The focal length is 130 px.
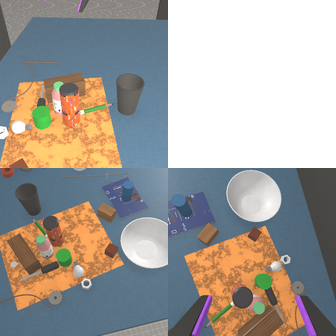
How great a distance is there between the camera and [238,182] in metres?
0.489

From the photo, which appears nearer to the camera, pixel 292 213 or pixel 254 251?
pixel 254 251

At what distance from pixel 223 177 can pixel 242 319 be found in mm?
534

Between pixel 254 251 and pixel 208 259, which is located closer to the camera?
pixel 208 259

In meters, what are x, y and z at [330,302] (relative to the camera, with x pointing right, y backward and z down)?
(0.304, -0.520, 0.195)

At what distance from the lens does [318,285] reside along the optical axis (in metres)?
0.522

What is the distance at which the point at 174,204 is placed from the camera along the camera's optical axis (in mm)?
390

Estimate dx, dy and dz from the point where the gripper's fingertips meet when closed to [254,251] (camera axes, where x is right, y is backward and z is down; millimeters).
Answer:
(7, -390, -40)

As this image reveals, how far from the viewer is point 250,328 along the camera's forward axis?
0.396 m

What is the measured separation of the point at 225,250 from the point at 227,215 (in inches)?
5.34

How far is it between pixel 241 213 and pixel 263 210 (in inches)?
3.49

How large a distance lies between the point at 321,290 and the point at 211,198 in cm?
54.8

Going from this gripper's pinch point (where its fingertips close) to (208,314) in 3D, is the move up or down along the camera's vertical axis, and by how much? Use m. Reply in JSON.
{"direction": "down", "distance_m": 0.166}

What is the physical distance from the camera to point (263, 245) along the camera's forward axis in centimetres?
50.9

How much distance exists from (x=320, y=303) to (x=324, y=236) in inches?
16.23

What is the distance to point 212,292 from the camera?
45.1 centimetres

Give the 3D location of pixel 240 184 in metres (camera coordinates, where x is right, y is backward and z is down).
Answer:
(-0.045, -0.498, -0.251)

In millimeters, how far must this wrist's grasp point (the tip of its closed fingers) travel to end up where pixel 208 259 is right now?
388

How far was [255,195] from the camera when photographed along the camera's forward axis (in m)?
0.532

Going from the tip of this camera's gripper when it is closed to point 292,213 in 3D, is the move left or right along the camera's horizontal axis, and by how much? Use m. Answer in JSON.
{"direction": "right", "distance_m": 0.164}

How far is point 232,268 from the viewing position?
47.4 cm

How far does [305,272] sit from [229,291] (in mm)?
299

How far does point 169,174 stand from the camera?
19.26 inches

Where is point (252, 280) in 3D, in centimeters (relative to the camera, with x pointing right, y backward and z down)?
(0.1, -48.0, 10.3)
